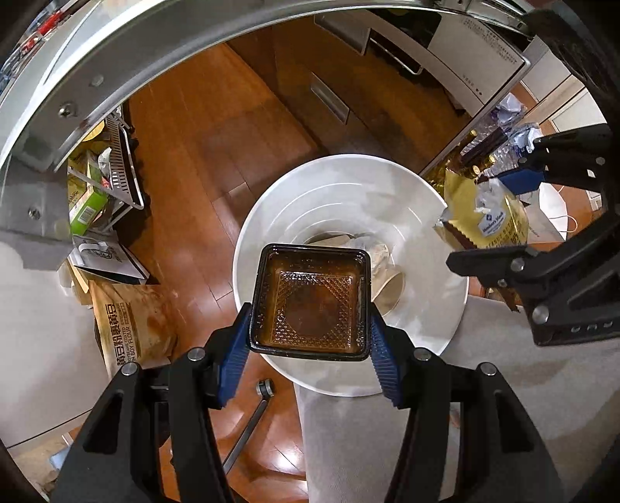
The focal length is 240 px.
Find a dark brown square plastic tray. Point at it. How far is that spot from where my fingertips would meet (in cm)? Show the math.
Where the fingertips would meet: at (307, 314), depth ≈ 13.1 cm
Dark brown square plastic tray: at (310, 303), depth ≈ 10.8 cm
Forward = object depth - fingertip depth = 10.8 - 13.1 = -2.3 cm
Right of the fingertips ≈ 0.2 cm
Down from the fingertips ≈ -1.2 cm
Total distance = √(forward² + right² + down²) = √((-2.3)² + 0.2² + (-1.2)²) = 2.6 cm
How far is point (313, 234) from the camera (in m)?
0.406
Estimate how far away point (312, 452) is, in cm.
17.5
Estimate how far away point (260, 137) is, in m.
0.800
